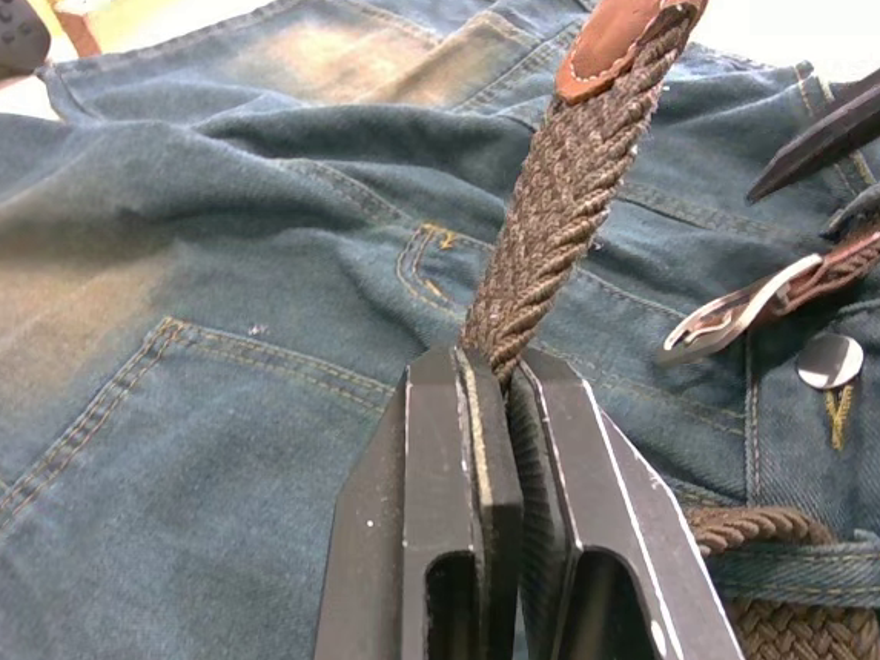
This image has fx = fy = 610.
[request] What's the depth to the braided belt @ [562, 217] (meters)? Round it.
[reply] 0.09 m
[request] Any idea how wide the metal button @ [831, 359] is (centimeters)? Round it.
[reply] 2 cm
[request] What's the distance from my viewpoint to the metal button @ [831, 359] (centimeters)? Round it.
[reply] 18 cm
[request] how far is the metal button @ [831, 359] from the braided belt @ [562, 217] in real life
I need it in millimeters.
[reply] 129 mm
